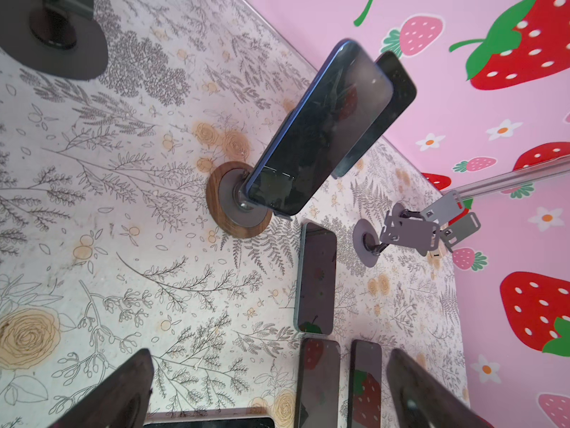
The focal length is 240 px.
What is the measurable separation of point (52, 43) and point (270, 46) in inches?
11.78

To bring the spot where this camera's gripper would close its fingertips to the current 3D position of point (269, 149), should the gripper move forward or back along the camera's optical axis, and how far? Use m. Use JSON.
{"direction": "forward", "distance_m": 0.123}

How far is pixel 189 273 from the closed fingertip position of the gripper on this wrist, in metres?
0.181

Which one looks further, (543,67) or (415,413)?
(543,67)

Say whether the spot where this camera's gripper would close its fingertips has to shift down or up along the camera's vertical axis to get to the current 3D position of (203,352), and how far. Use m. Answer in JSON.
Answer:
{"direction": "down", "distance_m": 0.078}

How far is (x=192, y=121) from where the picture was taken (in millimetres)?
289

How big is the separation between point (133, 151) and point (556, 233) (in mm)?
941

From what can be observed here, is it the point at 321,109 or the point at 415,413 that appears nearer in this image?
the point at 415,413

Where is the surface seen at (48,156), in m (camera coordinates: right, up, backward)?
(-0.201, 0.046, -0.194)

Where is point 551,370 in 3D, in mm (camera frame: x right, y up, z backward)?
(608, -333, -570)

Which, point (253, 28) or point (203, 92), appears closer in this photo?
point (203, 92)

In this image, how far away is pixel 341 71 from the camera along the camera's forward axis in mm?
190

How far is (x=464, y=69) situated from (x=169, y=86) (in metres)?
0.549

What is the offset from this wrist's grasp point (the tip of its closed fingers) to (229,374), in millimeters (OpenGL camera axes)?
(-54, -106, -156)

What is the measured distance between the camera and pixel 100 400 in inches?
2.48

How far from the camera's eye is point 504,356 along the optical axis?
24.86 inches

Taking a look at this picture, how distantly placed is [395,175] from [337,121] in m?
0.460

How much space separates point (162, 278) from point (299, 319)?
179 mm

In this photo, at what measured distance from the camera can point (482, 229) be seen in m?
0.768

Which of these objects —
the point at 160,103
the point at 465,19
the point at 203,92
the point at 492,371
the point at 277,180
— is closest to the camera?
the point at 277,180

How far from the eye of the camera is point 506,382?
61.3 centimetres

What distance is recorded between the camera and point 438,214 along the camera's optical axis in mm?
526

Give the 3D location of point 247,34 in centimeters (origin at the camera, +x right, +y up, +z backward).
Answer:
(-6.1, 26.4, -38.6)

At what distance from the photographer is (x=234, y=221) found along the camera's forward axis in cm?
28.3

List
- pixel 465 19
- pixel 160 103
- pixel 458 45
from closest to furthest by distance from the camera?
pixel 160 103, pixel 465 19, pixel 458 45

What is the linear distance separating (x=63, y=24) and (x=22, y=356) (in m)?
0.270

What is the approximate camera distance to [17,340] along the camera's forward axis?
158 millimetres
